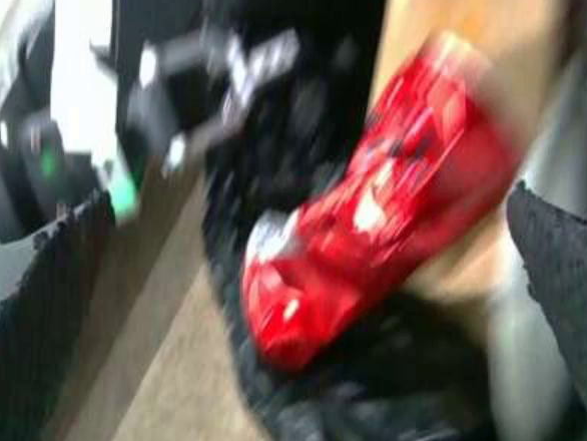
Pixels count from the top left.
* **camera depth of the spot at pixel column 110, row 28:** 24 centimetres
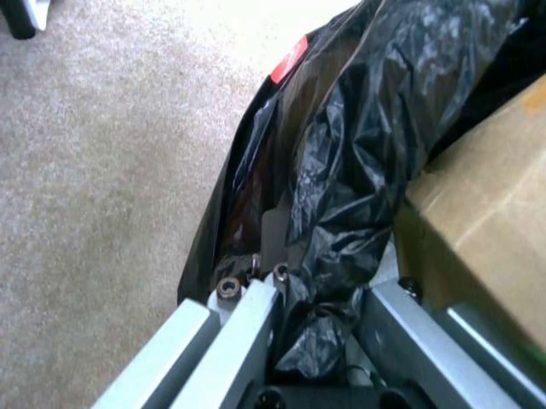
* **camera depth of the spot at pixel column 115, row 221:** 33 centimetres
